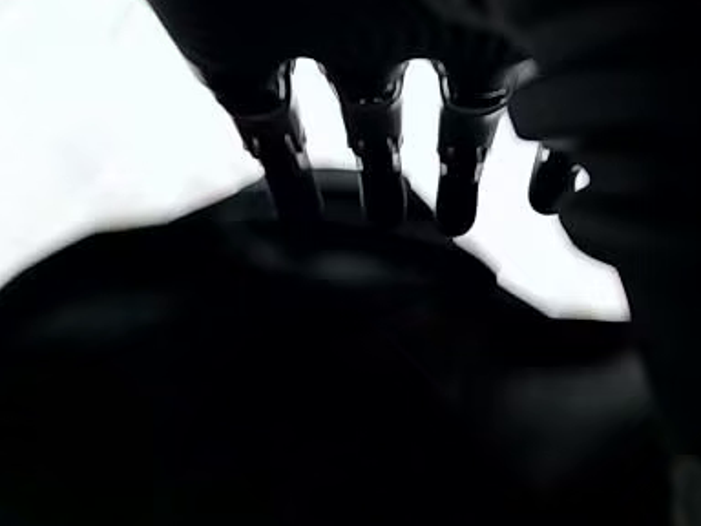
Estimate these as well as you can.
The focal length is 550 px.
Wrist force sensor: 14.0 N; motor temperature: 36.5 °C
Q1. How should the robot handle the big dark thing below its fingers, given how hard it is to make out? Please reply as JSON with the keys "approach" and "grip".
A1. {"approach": "slow", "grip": "gentle"}

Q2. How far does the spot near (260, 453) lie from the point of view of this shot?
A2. 206 mm

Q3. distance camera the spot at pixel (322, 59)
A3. 97 mm

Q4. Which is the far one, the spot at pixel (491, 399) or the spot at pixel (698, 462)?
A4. The spot at pixel (491, 399)

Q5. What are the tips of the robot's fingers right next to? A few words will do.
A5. A large dark shape

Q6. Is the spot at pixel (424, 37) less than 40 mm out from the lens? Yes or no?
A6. No

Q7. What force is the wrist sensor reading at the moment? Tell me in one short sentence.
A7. The wrist force sensor reads 14.0 N.

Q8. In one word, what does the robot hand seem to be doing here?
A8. Reaching

